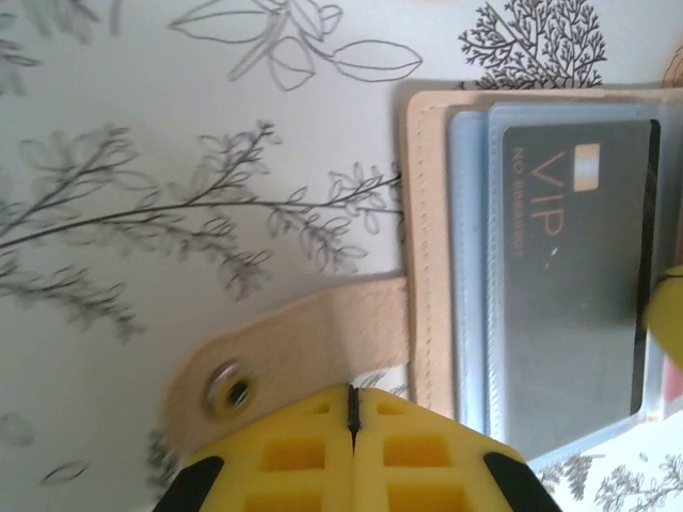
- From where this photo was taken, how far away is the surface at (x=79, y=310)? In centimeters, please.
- 7.4 centimeters.
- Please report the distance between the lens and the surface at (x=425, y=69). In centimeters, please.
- 9.1 centimeters.
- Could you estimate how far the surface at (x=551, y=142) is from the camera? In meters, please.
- 0.098 meters.
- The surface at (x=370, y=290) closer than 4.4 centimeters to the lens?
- Nope.
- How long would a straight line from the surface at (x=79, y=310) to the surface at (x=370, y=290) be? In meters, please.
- 0.058 meters.
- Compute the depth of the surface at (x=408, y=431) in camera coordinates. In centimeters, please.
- 7.1 centimeters.
